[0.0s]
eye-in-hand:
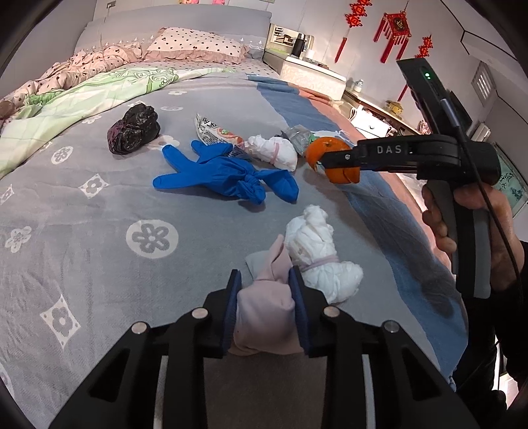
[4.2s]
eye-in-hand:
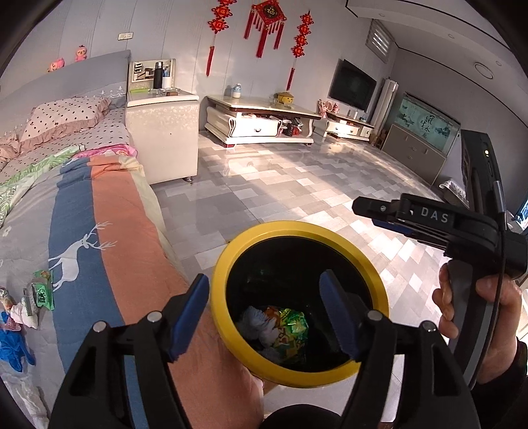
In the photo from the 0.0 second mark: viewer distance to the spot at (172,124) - 0.282 meters
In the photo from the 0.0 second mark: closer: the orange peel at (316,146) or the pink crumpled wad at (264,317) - the pink crumpled wad
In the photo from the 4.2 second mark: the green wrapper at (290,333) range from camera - 0.386 meters
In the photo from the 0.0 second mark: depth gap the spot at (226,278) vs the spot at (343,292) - 0.021 meters
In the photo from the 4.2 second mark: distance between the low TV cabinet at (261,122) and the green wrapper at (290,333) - 2.012 meters
